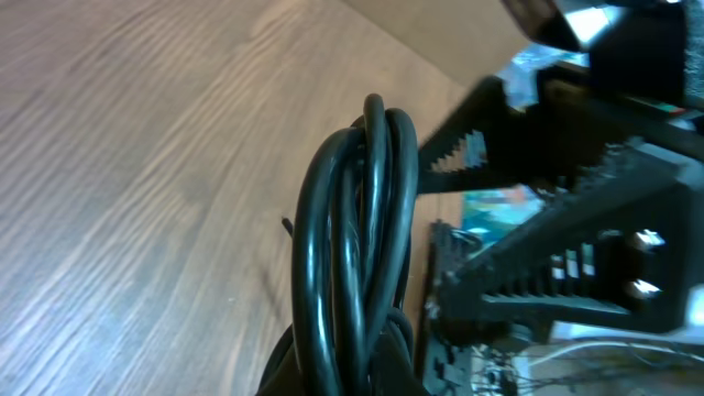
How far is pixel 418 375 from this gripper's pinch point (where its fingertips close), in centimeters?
35.4

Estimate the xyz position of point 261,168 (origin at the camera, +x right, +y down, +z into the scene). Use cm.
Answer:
(-11.3, -3.7, 44.2)

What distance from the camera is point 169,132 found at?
40.3 cm

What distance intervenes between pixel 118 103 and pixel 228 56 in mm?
167

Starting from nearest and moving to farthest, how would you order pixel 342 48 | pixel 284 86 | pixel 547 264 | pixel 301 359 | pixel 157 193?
pixel 301 359
pixel 547 264
pixel 157 193
pixel 284 86
pixel 342 48

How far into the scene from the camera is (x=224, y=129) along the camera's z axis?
1.449 feet

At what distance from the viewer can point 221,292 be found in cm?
35.4

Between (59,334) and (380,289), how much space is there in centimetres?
32.5

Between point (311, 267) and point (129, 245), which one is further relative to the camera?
point (129, 245)

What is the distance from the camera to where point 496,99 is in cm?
18.5

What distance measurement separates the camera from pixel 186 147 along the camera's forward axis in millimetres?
405

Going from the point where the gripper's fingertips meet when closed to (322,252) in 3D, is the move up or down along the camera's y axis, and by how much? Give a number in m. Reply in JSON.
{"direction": "up", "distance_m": 0.023}

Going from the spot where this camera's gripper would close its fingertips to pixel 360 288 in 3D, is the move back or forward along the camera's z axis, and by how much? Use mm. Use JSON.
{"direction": "back", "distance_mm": 22}

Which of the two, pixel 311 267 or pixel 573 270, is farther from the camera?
pixel 573 270

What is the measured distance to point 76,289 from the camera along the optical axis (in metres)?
0.297

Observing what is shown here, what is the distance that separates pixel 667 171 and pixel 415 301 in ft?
1.298

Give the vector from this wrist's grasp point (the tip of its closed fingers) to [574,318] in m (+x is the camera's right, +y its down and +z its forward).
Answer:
(0.079, 0.008, 0.029)

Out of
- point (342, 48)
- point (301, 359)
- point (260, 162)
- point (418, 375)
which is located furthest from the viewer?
point (342, 48)

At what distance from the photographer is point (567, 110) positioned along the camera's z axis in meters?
0.148

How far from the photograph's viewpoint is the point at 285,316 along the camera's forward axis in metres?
0.375

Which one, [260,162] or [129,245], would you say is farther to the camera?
[260,162]

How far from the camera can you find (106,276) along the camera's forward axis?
0.312m

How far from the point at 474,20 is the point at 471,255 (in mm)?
467

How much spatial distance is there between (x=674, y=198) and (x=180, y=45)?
525 millimetres

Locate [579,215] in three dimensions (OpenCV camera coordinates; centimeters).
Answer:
(6.8, 0.5, 10.6)

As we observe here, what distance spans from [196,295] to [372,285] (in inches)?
12.42

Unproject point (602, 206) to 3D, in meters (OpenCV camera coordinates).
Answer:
(0.073, 0.002, 0.103)
